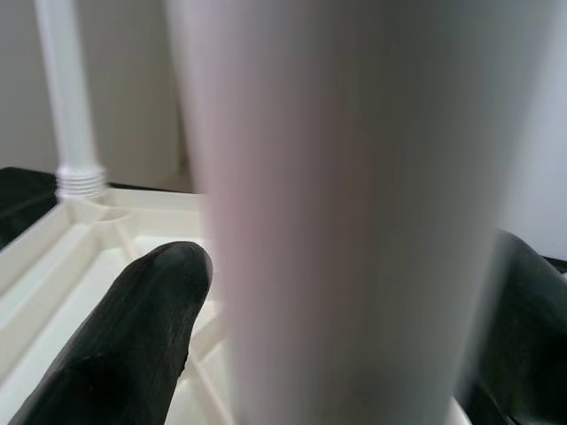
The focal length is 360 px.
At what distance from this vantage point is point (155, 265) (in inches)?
2.98

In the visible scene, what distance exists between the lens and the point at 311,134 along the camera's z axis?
6.2 centimetres

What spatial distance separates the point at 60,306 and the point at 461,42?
27.0cm

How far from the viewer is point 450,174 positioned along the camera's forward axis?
67 mm

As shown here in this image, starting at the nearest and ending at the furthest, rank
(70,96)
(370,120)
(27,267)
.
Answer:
(370,120), (27,267), (70,96)

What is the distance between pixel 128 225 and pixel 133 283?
0.307 meters

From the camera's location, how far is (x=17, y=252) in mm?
272

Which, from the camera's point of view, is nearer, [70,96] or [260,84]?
[260,84]

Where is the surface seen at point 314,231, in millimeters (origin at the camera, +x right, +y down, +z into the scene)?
(6, 4, 67)

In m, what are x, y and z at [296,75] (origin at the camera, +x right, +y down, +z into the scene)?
(0.002, -0.023, 0.061)

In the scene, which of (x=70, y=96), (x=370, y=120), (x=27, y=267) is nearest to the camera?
(x=370, y=120)

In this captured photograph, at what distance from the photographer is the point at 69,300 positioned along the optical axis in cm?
24.8

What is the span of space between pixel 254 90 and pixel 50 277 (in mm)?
267

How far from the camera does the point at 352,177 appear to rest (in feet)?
0.202

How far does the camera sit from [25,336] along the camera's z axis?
0.698 ft

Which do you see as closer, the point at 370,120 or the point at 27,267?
the point at 370,120

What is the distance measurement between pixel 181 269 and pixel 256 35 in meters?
0.050

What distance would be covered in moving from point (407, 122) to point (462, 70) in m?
0.015

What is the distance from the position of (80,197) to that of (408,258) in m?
0.373

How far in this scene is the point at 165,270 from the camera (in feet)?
0.246

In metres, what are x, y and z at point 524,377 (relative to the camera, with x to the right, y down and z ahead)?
(0.044, 0.030, 0.064)

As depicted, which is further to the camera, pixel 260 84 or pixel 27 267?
pixel 27 267

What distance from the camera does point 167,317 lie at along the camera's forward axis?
0.231 ft
